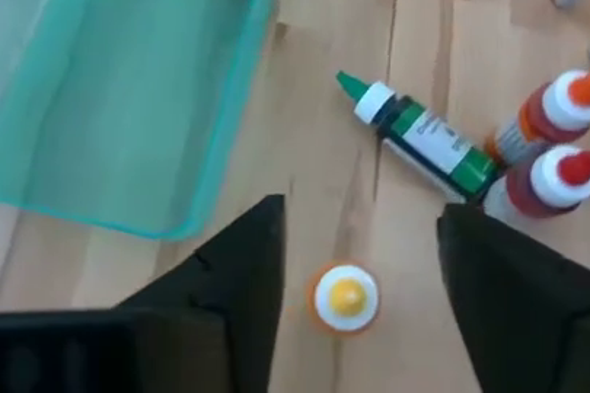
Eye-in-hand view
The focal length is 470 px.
Compared with the green bottle @ <421, 139>, does the yellow-capped bottle @ <345, 299> need the focus ring turned more toward minimum focus?
[a] yes
[b] no
Answer: a
In a depth map coloured red for near and blue for far, would the green bottle @ <421, 139> be bluer than the yellow-capped bottle @ <345, 299>?
[a] yes
[b] no
Answer: a
